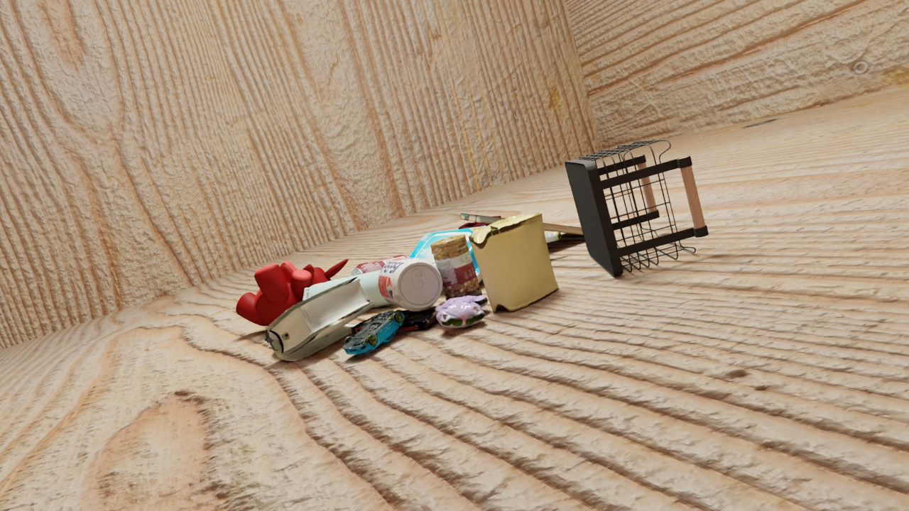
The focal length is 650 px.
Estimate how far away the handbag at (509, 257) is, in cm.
91.4
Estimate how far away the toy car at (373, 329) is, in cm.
90.5
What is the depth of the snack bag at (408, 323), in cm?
98.3
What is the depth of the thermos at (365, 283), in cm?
119.4
